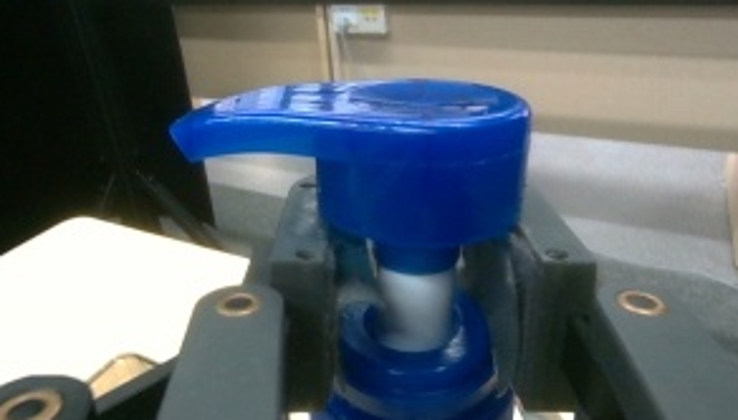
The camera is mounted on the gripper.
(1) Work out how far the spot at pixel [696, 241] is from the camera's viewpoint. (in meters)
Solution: 1.54 meters
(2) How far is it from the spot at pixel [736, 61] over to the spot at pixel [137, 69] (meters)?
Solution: 1.38 meters
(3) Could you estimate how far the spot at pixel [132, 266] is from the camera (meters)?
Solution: 0.54 meters
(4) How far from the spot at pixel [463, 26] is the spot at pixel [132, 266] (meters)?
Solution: 1.12 meters
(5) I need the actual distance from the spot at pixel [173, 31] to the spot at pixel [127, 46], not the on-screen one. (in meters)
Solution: 0.14 meters
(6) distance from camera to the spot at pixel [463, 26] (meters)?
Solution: 1.40 meters
